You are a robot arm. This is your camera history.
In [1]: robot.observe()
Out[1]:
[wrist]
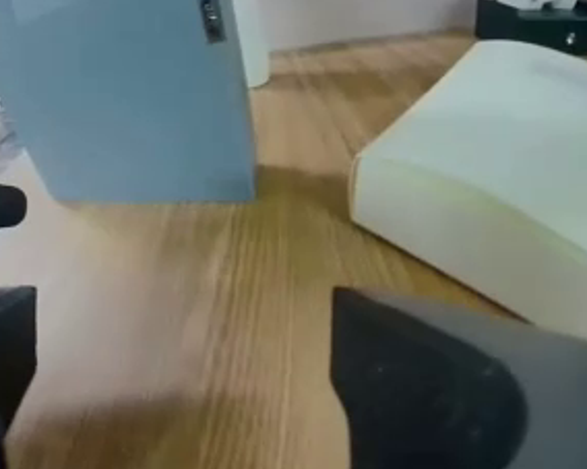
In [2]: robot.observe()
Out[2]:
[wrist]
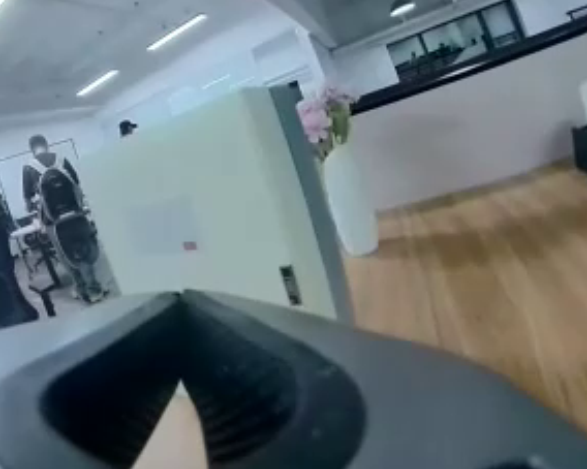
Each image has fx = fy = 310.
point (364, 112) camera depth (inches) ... 27
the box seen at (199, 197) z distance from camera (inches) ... 10
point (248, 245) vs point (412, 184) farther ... point (412, 184)
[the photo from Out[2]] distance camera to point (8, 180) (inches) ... 114
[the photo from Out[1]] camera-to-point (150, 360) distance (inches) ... 7
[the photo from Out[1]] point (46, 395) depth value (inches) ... 6
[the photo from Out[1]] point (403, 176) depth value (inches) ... 8
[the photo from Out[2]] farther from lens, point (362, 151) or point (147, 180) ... point (362, 151)
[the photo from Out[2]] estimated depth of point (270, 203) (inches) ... 9
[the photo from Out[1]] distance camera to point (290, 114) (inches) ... 15
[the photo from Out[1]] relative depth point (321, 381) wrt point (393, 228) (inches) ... -2
